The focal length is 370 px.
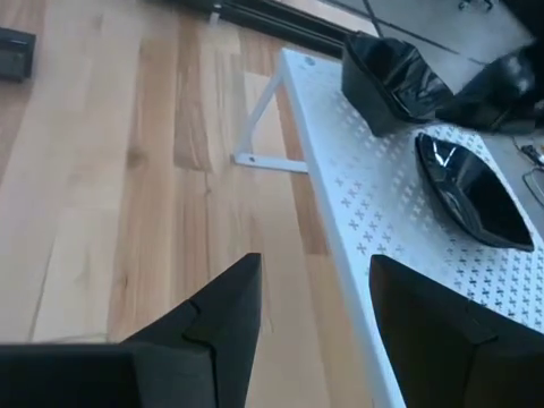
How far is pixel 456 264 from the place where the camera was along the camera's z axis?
0.25 meters

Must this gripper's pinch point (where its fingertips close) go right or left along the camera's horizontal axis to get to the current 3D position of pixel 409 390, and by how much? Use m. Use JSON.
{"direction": "right", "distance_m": 0.017}

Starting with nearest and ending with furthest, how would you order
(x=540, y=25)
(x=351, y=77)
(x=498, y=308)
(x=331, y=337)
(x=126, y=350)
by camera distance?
(x=126, y=350) < (x=540, y=25) < (x=498, y=308) < (x=351, y=77) < (x=331, y=337)

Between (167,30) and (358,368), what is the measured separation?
0.46m

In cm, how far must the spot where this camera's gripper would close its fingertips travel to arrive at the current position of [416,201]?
18.7

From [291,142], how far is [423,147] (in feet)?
0.68

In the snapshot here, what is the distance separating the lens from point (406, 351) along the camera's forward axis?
8.1 cm

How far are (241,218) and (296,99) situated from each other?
13.7cm

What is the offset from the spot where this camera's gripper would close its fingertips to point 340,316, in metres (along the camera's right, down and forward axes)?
(0.053, 0.090, 0.242)

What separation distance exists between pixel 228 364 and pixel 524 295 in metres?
0.28

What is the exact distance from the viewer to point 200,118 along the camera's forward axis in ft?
1.36

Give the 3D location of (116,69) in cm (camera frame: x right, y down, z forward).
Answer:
(-17.0, -14.7, 40.4)

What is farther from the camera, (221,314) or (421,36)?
(421,36)

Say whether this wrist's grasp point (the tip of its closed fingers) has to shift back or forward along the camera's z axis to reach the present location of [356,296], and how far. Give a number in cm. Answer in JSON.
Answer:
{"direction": "forward", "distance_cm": 9.2}

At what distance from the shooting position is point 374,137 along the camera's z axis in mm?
290

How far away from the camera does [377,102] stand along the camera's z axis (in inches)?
10.45

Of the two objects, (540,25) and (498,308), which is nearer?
(540,25)

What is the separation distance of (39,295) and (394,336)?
0.854ft

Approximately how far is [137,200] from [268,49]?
0.34m

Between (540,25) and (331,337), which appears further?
(331,337)

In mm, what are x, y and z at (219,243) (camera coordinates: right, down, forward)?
(-48, 36, 341)

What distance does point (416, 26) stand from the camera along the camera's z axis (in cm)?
343.7

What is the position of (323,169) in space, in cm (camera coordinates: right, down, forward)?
(3.4, -2.3, 24.4)

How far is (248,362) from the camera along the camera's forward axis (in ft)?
0.29

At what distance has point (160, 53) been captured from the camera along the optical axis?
0.45 meters

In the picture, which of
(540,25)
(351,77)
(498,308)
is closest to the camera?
(540,25)

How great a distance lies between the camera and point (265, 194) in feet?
1.30
